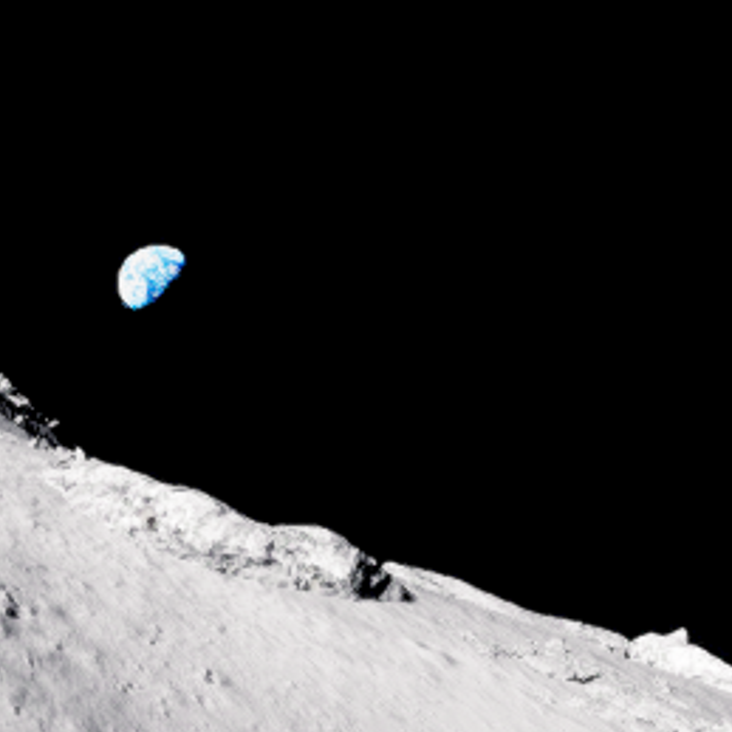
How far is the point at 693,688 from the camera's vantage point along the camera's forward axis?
38001mm

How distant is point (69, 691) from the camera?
17.0m

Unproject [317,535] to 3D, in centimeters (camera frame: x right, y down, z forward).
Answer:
(-319, 1065, 5438)

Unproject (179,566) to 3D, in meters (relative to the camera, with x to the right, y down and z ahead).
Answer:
(-6.73, 7.30, 30.95)

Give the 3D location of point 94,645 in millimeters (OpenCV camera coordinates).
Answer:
(-6469, 6737, 20113)

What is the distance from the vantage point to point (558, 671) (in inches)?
1243

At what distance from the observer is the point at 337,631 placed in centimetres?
2938

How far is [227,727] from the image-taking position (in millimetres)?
18958

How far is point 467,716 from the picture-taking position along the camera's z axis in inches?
1004

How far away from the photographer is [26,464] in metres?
40.1

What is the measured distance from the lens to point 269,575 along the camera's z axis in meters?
32.4

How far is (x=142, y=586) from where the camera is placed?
26928 mm
